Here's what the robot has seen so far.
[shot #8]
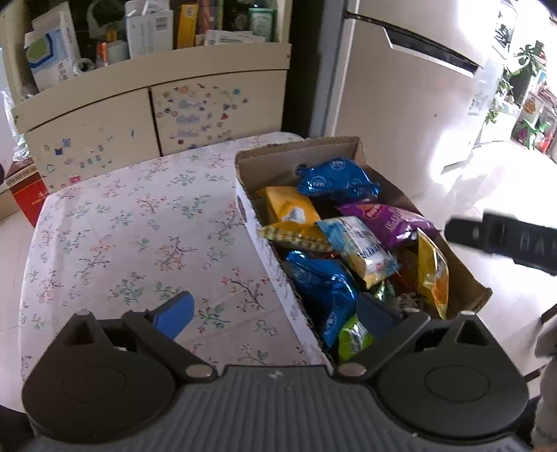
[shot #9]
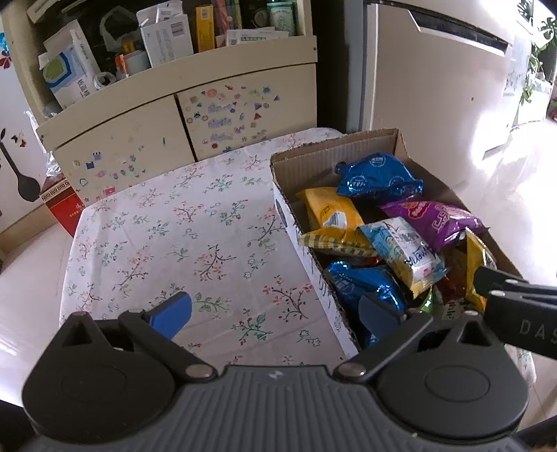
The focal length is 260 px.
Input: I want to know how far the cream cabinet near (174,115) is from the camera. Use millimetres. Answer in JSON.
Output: {"estimate_mm": 398}
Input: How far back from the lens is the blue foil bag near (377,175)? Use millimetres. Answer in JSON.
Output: {"estimate_mm": 259}
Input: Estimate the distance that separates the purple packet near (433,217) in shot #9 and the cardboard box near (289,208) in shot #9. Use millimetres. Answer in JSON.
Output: {"estimate_mm": 151}
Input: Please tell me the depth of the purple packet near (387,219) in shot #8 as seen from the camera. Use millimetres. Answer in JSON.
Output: {"estimate_mm": 267}
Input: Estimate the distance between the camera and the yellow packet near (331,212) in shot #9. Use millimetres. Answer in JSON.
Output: {"estimate_mm": 241}
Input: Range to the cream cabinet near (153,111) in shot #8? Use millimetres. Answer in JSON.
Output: {"estimate_mm": 399}
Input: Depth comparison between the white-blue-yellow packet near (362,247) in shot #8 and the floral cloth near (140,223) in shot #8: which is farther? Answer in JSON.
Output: {"estimate": "floral cloth"}
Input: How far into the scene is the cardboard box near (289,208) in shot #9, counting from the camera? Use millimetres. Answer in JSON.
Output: {"estimate_mm": 265}
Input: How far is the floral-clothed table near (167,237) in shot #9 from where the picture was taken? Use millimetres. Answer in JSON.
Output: {"estimate_mm": 351}
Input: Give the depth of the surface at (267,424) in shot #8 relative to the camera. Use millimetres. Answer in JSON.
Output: {"estimate_mm": 42}
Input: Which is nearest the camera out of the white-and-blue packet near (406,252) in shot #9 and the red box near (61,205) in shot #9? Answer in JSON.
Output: {"estimate": "white-and-blue packet"}
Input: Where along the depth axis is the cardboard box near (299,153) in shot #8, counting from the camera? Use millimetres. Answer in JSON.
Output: {"estimate_mm": 338}
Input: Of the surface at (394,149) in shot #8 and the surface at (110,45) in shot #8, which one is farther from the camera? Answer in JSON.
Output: {"estimate": "surface at (394,149) in shot #8"}
